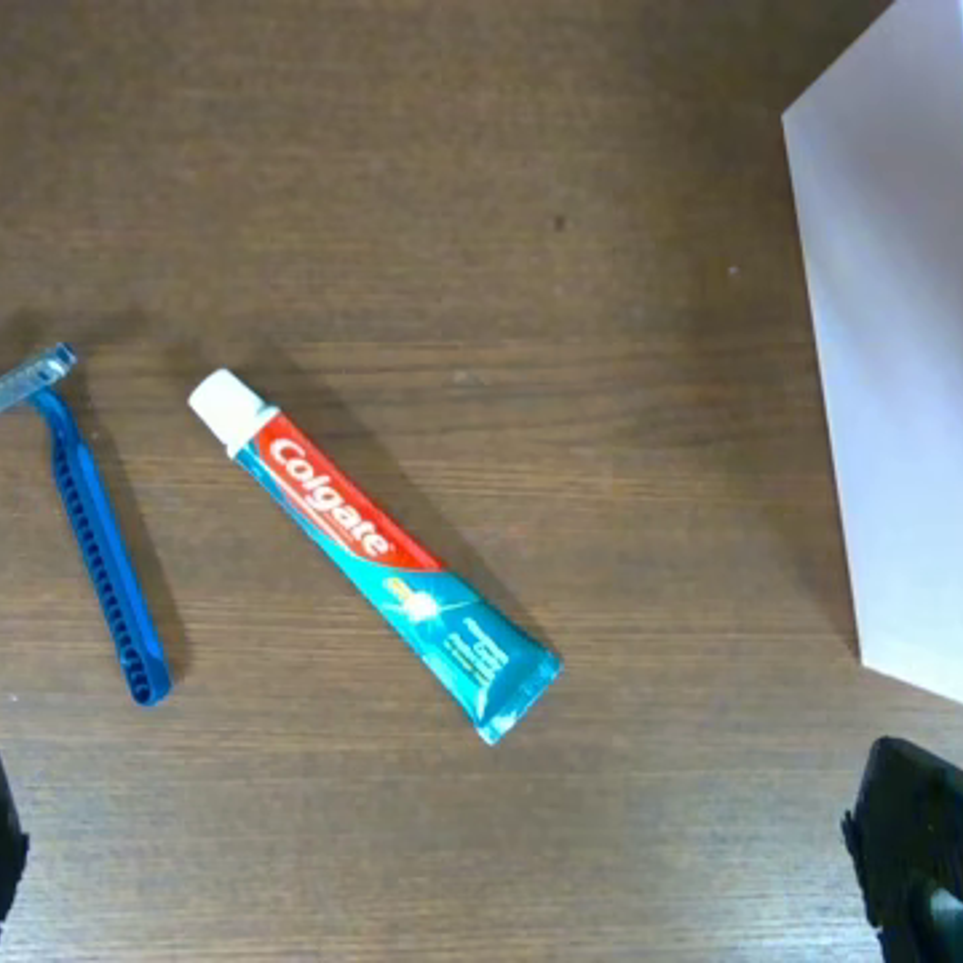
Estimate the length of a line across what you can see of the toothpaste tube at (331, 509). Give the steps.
Real size ~ 14.4 cm
Edge pixels: (203, 381), (529, 707)
Size in the image = sqrt((529 - 203)**2 + (707 - 381)**2) = 461 px
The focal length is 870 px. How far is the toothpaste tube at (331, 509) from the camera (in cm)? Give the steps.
Distance = focal length * real size / size in the image = 870 * 14.4 / 461 = 27.2 cm
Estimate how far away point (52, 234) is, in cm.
28.2
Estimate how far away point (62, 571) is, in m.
0.28
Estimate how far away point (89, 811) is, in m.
0.28
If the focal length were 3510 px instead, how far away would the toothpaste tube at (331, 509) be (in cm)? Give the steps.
Distance = focal length * real size / size in the image = 3510 * 14.4 / 461 = 109.6 cm
